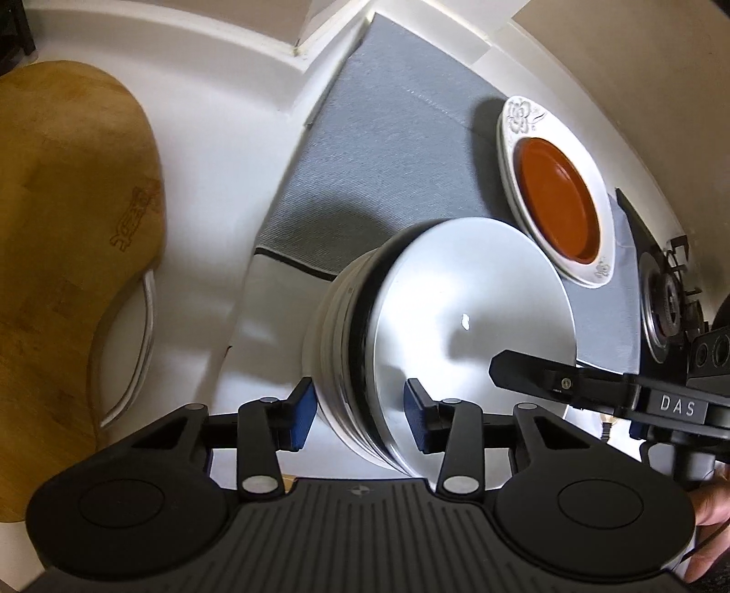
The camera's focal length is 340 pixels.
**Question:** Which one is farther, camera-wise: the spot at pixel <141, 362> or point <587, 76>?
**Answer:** point <587, 76>

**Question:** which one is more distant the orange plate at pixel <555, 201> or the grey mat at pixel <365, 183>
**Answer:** orange plate

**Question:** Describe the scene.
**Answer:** A black gripper is positioned over a pale surface, near a stack of round white dishes. A grey mat lies beneath, with a white-rimmed plate with an orange-brown centre on it, and a board with a curved edge is on the left. Part of what looks like a stove is visible at the right.

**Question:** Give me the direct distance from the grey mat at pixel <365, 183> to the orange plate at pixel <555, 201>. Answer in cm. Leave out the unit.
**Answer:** 22.7

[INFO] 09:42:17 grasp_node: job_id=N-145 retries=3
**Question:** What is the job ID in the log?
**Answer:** The job ID is N-145.

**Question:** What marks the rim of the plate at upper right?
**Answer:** Its white rim has grey flower-like designs on it.

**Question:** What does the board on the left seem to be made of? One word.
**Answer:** Wood

